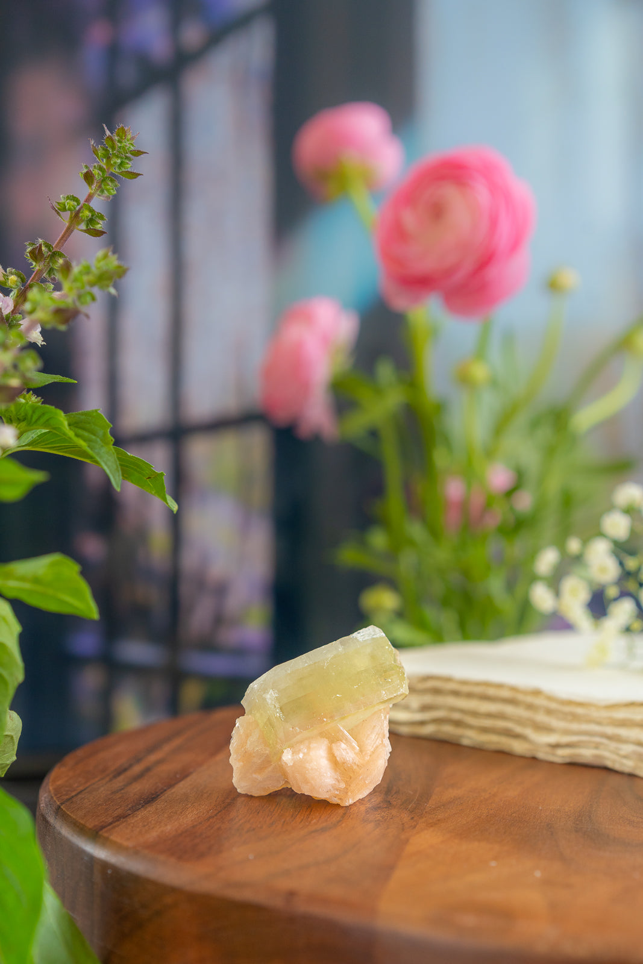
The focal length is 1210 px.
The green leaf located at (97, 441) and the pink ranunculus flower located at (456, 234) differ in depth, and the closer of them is the green leaf.
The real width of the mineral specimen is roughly 1.9 inches.
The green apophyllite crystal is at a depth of 11.1 inches.
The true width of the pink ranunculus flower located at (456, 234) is 2.7 inches.
